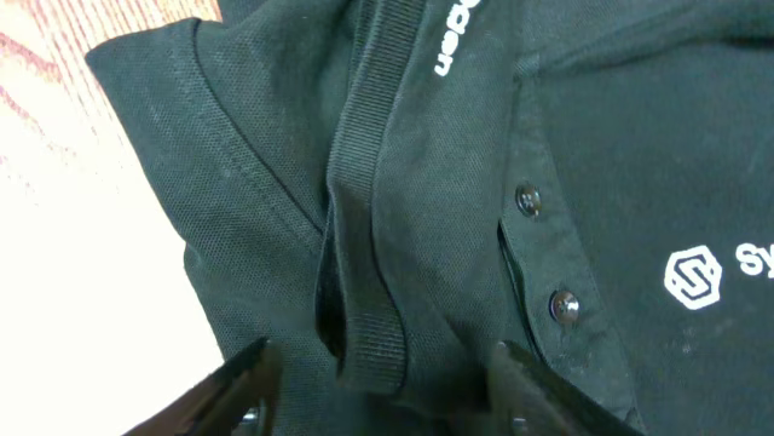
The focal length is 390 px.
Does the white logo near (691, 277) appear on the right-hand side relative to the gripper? Yes
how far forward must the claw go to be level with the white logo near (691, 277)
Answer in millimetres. 50 millimetres
